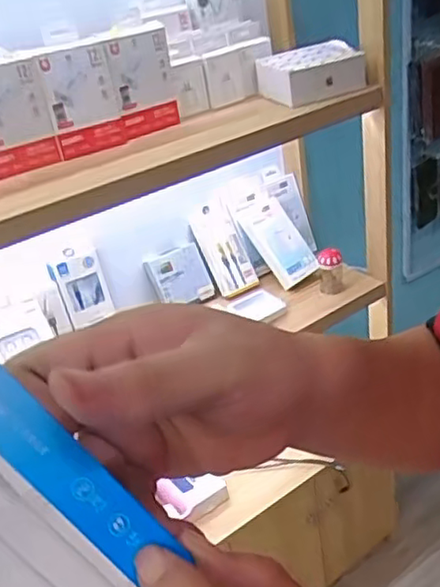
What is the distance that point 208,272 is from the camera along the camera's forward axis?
1287 mm

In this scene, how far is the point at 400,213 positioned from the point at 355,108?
0.62m

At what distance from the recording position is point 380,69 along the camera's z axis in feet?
3.50

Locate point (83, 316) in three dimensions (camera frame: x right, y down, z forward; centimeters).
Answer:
(-25.0, 4.8, 120.9)

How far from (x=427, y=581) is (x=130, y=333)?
1515mm

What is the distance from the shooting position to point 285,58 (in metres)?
1.08

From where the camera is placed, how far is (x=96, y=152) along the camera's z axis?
0.97 metres

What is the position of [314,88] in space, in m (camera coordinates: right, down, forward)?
(0.152, -0.319, 1.035)

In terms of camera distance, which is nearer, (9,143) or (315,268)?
(9,143)

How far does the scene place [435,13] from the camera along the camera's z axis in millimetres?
1442

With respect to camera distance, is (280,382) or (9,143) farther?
(9,143)

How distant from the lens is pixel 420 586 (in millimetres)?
1461

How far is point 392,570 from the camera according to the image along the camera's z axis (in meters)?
1.60

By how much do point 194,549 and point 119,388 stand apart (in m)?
0.07

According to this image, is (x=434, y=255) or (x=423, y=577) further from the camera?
(x=434, y=255)

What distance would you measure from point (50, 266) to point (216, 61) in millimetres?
436

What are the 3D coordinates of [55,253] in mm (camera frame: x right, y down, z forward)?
(-273, -62, 1115)

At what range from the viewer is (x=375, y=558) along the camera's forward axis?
1605 millimetres

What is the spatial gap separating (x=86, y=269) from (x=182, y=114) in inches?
12.78

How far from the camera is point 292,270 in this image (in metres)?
1.27

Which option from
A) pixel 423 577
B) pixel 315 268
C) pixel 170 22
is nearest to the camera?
pixel 170 22

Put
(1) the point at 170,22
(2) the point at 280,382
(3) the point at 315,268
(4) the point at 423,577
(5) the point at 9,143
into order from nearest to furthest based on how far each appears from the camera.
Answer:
(2) the point at 280,382 < (5) the point at 9,143 < (1) the point at 170,22 < (3) the point at 315,268 < (4) the point at 423,577

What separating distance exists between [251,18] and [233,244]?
39.9cm
